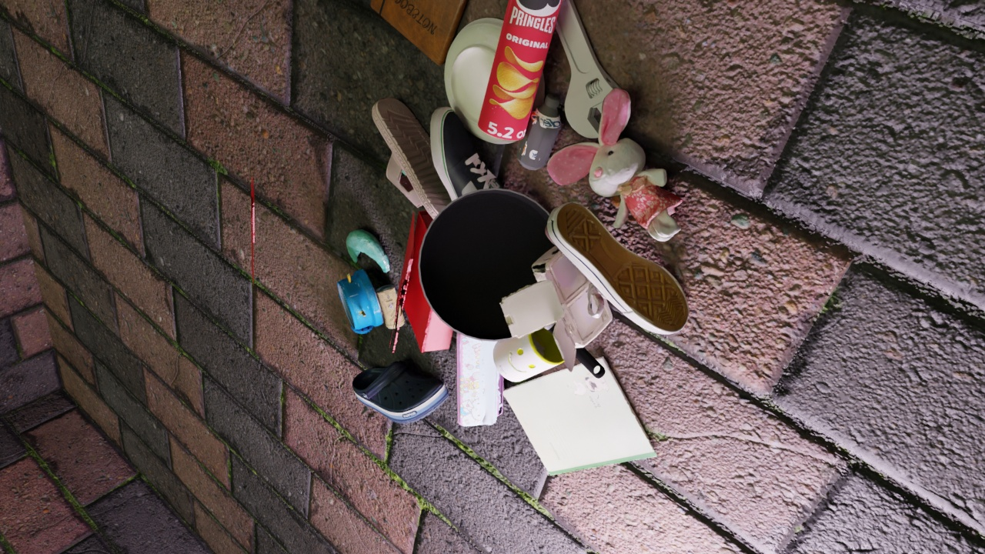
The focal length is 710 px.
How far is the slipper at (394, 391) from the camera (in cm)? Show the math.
Edge pixels: (353, 389), (447, 389)
True size parallel to the image plane ~ 18.9 cm
Size in pixels = 447 - 353 = 94 px
Depth = focal length * true size / size in pixels = 710 * 18.9 / 94 = 142.8 cm
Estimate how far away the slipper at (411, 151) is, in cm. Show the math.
Edge pixels: (384, 98), (444, 209)
True size parallel to the image plane ~ 20.5 cm
Size in pixels = sqrt((444 - 384)**2 + (209 - 98)**2) = 126 px
Depth = focal length * true size / size in pixels = 710 * 20.5 / 126 = 115.5 cm
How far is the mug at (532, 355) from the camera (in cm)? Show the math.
Edge pixels: (496, 367), (556, 342)
True size parallel to the image plane ~ 10.5 cm
Size in pixels = sqrt((556 - 496)**2 + (367 - 342)**2) = 65 px
Depth = focal length * true size / size in pixels = 710 * 10.5 / 65 = 114.7 cm
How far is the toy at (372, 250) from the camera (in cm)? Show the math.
Edge pixels: (349, 232), (389, 271)
True size parallel to the image plane ~ 10.7 cm
Size in pixels = sqrt((389 - 349)**2 + (271 - 232)**2) = 56 px
Depth = focal length * true size / size in pixels = 710 * 10.7 / 56 = 135.7 cm
